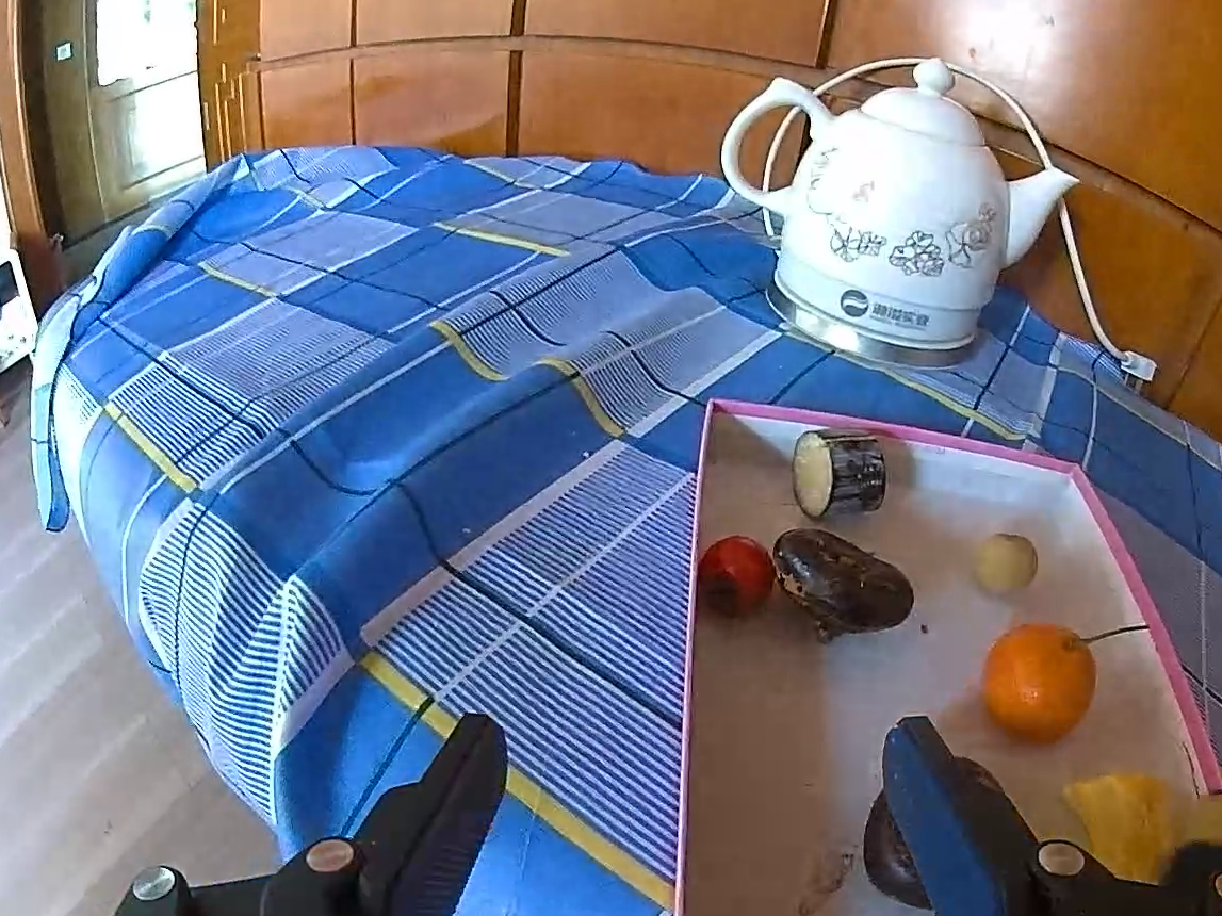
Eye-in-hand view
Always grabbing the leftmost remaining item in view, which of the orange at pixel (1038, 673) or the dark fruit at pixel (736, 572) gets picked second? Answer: The orange
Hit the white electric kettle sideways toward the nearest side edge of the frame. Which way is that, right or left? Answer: Right
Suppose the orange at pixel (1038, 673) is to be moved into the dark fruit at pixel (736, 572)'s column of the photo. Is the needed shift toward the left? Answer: Yes
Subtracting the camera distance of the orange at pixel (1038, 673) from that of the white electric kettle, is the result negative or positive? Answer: Positive
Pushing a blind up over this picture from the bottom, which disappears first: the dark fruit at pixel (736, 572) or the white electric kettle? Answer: The dark fruit
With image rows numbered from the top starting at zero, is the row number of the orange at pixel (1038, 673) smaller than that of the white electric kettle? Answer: No
